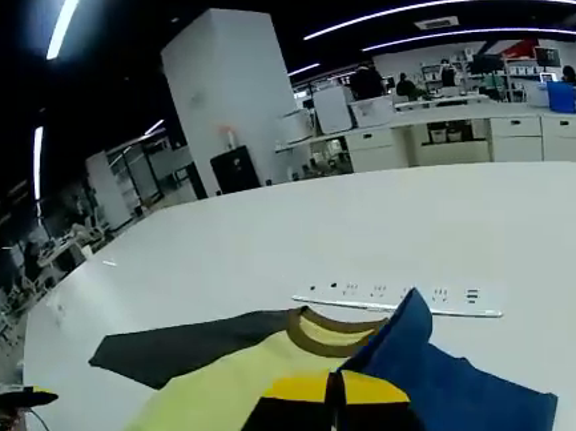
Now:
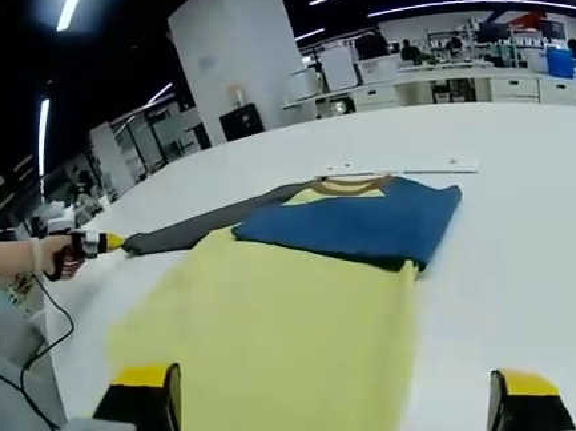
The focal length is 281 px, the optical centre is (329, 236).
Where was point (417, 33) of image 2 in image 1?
[411, 67]
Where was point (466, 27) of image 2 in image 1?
[459, 58]
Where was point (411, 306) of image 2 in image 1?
out of view
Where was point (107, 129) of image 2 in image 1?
[103, 158]
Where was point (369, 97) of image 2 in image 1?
[364, 142]
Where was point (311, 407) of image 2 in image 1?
out of view
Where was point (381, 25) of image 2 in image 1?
[375, 60]
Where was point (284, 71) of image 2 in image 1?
[276, 111]
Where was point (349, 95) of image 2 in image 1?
[343, 137]
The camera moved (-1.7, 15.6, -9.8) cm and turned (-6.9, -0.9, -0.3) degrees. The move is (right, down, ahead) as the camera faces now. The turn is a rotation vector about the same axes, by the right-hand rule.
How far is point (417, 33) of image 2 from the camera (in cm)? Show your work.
Same point in image 1: (411, 67)
Lens distortion: too large to triangulate
Depth ~ 452.0 cm
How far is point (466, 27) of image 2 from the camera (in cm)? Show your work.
Same point in image 1: (459, 58)
Lens distortion: too large to triangulate
Depth ~ 396.1 cm
